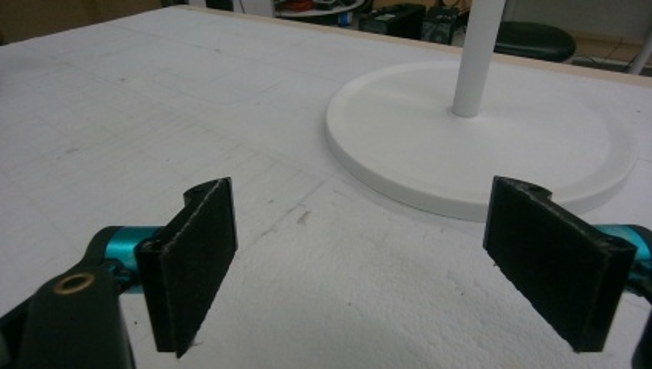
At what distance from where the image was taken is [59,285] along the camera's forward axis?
5.8 cm

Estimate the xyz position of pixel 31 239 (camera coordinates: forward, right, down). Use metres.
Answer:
(0.186, -0.165, 0.031)

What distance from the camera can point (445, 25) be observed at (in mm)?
1564

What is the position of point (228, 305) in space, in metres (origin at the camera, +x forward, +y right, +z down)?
(0.149, -0.043, 0.054)

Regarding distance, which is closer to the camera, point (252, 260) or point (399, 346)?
point (399, 346)

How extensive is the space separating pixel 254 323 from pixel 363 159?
11.5 centimetres

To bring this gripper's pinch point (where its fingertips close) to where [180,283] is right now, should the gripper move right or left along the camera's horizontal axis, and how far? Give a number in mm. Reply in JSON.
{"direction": "left", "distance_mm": 39}

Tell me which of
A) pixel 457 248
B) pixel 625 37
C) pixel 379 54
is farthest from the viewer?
pixel 625 37

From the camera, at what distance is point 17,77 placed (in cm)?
38.8

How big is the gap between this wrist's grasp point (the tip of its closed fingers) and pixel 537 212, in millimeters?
53

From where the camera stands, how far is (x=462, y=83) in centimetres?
23.5

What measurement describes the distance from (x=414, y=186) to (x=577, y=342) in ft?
0.40

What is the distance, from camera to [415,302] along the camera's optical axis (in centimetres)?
14.6

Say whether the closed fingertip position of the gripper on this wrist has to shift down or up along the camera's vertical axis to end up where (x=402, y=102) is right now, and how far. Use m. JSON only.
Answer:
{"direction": "up", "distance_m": 0.072}

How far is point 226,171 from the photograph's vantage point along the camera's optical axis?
0.732 feet

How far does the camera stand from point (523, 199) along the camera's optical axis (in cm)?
8.3

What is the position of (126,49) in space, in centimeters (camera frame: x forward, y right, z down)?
(45.3, -27.1, -18.3)

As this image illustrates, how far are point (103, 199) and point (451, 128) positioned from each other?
0.23m

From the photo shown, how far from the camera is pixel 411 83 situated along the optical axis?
29.3 cm

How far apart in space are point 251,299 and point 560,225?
0.12m

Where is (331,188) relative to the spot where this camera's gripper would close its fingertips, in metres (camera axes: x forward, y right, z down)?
(0.095, -0.005, -0.004)

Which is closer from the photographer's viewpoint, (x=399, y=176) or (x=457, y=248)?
(x=457, y=248)

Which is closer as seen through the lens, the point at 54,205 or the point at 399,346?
the point at 399,346

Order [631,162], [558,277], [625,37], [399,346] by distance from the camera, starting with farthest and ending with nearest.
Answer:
[625,37], [631,162], [399,346], [558,277]

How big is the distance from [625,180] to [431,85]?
0.501 ft

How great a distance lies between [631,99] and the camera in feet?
0.91

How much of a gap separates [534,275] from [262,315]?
0.350ft
